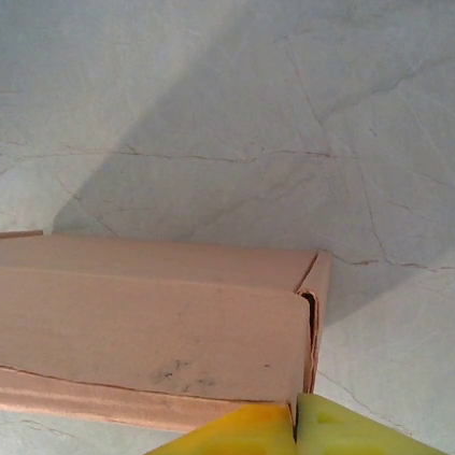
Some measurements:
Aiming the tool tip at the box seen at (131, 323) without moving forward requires 4 centimeters left and 1 centimeter up.
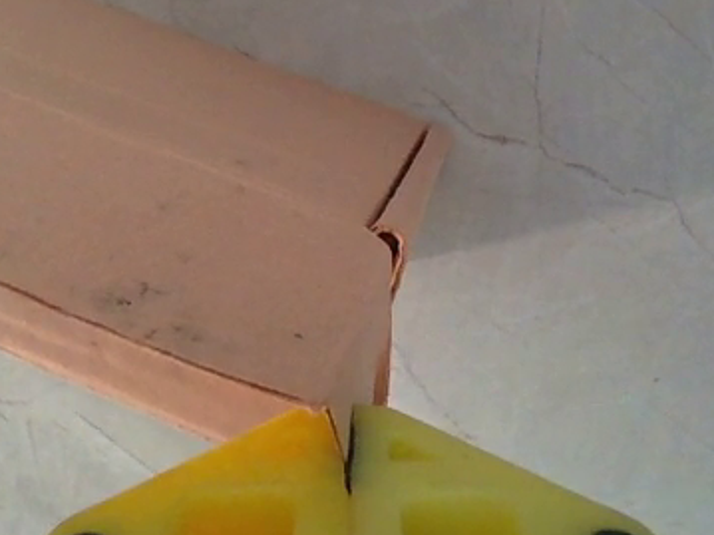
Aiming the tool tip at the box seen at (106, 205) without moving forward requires 3 centimeters left and 2 centimeters up.
